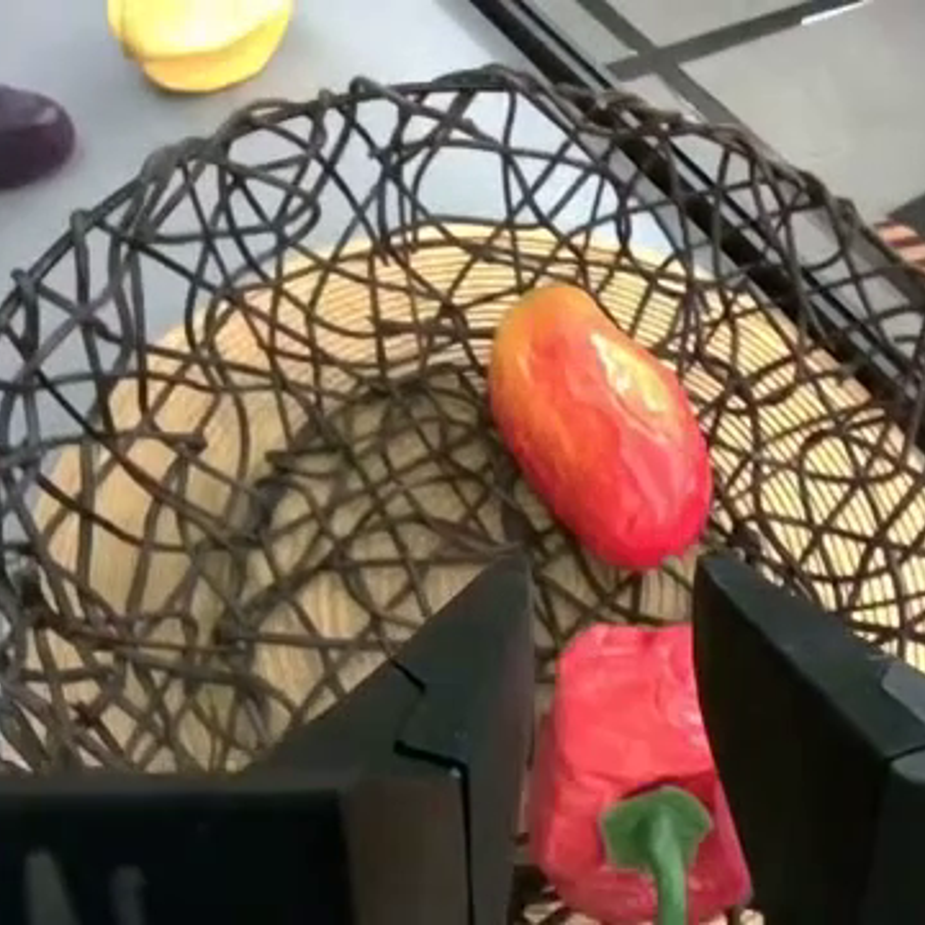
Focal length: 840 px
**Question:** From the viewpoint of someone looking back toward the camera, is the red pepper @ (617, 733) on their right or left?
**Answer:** left

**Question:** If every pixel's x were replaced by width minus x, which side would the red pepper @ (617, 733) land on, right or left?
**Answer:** left

